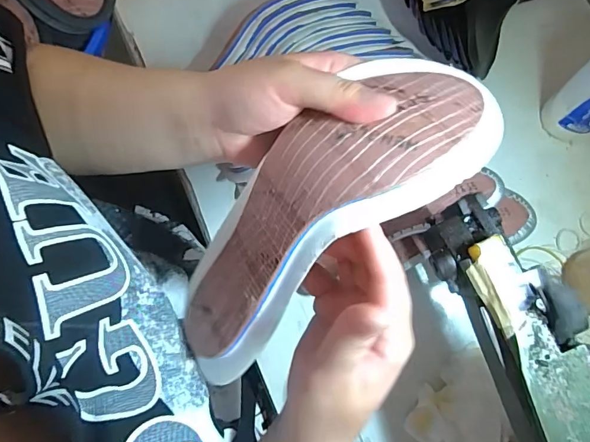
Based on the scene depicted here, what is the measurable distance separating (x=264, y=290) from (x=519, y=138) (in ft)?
1.22

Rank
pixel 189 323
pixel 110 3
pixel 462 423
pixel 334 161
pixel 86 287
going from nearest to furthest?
pixel 334 161 < pixel 86 287 < pixel 189 323 < pixel 462 423 < pixel 110 3

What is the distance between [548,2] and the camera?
47.2 centimetres

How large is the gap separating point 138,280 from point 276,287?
0.296 ft

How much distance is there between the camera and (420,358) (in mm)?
422

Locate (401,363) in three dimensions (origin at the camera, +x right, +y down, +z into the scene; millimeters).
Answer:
(58, 76, 232)

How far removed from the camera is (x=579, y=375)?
0.24 m

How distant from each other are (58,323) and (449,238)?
0.23 meters

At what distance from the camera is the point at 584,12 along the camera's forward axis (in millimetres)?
466

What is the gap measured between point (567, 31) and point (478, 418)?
447mm

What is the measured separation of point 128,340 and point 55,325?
0.150 feet

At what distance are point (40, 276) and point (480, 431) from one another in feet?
1.24

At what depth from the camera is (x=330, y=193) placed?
211 millimetres

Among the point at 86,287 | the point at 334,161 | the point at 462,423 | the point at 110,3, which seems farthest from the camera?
the point at 110,3

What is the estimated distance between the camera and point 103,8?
519 mm

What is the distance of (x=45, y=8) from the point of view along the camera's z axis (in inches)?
19.76

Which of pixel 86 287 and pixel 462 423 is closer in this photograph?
pixel 86 287

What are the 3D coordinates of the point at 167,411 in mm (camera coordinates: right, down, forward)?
(-66, 100, 243)

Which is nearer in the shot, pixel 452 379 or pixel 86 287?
pixel 86 287

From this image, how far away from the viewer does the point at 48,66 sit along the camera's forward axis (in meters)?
0.33

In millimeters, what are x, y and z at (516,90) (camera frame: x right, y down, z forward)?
(262, -154, 474)

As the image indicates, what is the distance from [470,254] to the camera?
26.5 cm
